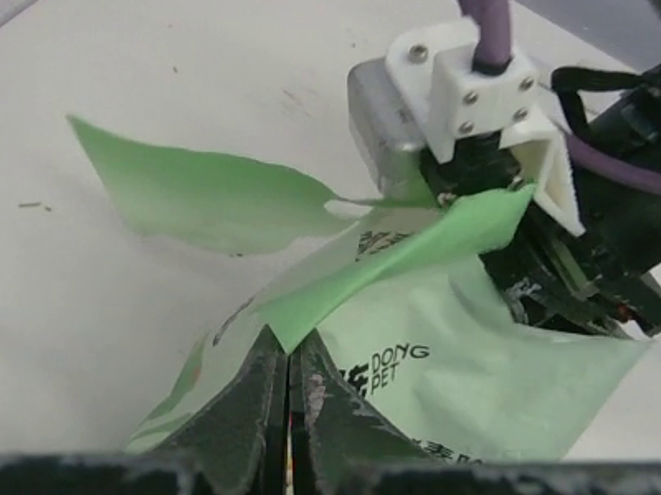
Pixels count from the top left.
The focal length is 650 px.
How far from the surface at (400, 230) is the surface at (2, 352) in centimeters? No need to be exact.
34
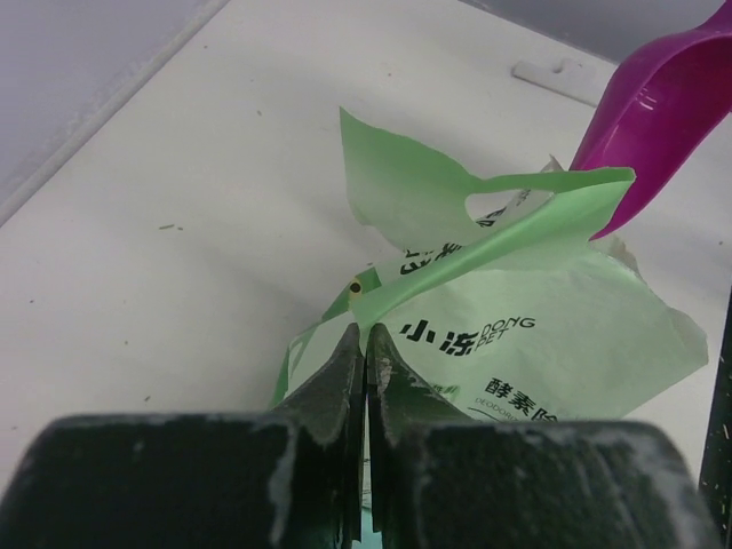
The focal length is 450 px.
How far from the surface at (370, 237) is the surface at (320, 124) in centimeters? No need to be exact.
16
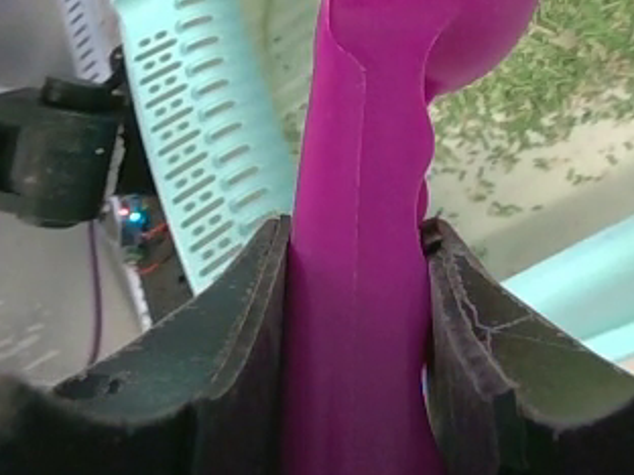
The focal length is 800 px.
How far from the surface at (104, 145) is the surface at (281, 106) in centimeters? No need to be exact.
12
